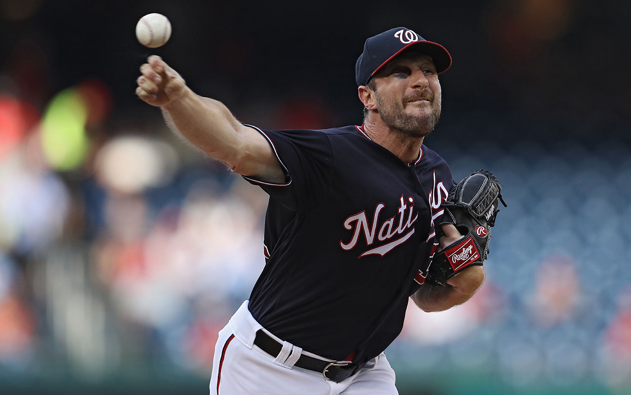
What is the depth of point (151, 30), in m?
15.68
